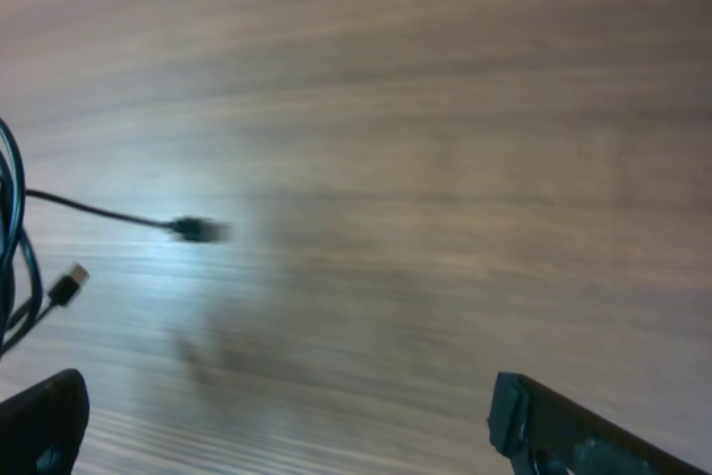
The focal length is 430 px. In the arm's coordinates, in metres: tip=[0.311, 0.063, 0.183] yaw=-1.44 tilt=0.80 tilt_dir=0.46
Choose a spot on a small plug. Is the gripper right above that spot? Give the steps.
Small plug: at (197, 230)
Where the gripper would land: (395, 382)
Gap right in the picture: about -0.155 m
Gap up in the picture: about 0.119 m
Picture right, in the arm's axes = (cos(yaw), sin(yaw)) = (cos(-1.44), sin(-1.44)) = (0.130, -0.991)
Picture up, in the arm's axes = (-sin(yaw), cos(yaw)) = (0.991, 0.130)
Move = gap right * picture right + gap up * picture up = -0.155 * (0.130, -0.991) + 0.119 * (0.991, 0.130) = (0.098, 0.169) m
New position = tip + move = (0.311, 0.063) + (0.098, 0.169) = (0.409, 0.232) m
Length of the move = sqrt(0.098^2 + 0.169^2) = 0.195 m
Lined up (within 0.02 m)? 0.195 >= 0.02, so no
